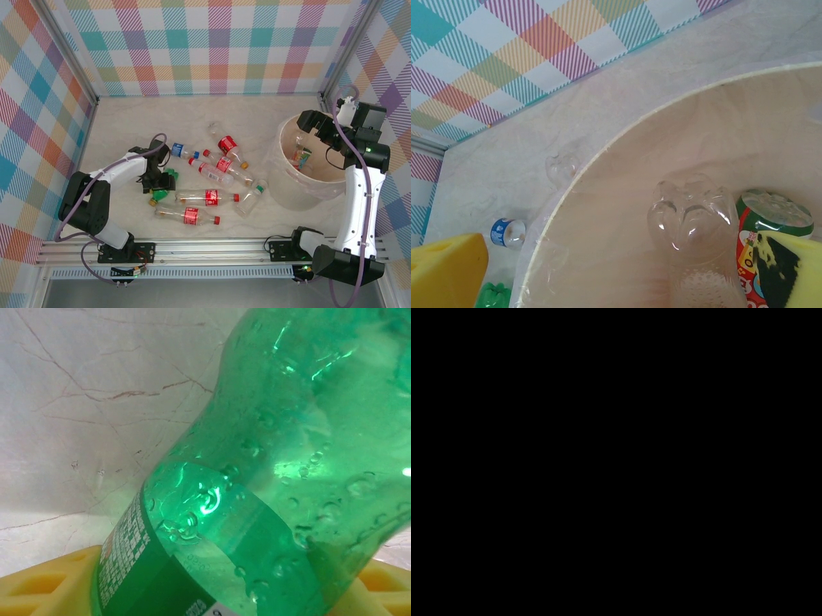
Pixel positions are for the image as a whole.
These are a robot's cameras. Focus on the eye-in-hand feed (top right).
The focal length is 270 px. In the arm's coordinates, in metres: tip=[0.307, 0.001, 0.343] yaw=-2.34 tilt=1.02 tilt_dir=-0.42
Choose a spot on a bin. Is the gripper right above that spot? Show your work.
Bin: at (605, 152)
Spot straight below the gripper: (742, 269)
Gap right in the picture ≈ -0.034 m
Gap up in the picture ≈ 0.062 m
Picture right, in the arm's axes = (cos(yaw), sin(yaw)) = (cos(-2.34), sin(-2.34)) = (-0.696, -0.718)
Picture up, in the arm's axes = (-sin(yaw), cos(yaw)) = (0.718, -0.696)
Move = gap right × picture right + gap up × picture up = -0.034 × (-0.696, -0.718) + 0.062 × (0.718, -0.696) = (0.068, -0.019) m
Goal = tip + move = (0.307, 0.001) + (0.068, -0.019) = (0.375, -0.018) m
Distance to move = √(0.068² + (-0.019)²) = 0.071 m
Lined up (within 0.02 m)? 0.071 ≥ 0.02, so no
